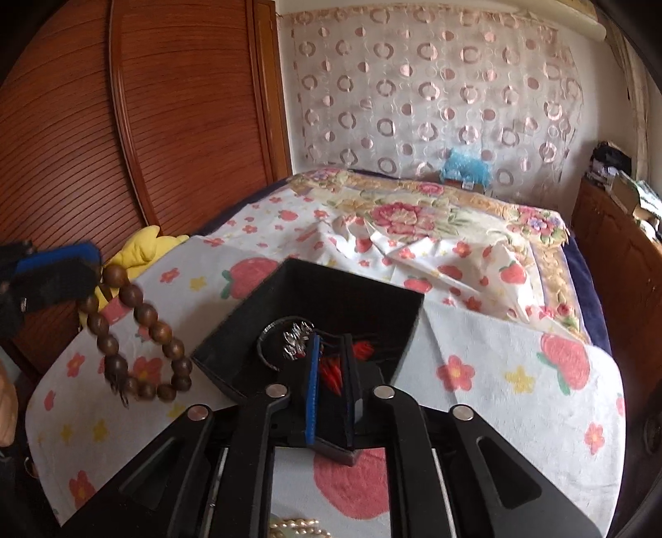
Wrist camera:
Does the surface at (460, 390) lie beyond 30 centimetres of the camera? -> No
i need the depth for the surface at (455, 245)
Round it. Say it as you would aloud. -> Seventy-eight centimetres
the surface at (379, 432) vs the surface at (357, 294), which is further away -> The surface at (357, 294)
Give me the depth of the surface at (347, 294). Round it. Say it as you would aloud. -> Twenty-one centimetres
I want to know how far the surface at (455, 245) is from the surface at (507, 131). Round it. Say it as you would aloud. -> One hundred thirty-one centimetres
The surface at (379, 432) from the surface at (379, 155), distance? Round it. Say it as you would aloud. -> Two hundred eight centimetres
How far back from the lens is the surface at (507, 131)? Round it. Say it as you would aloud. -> One hundred twenty-four centimetres
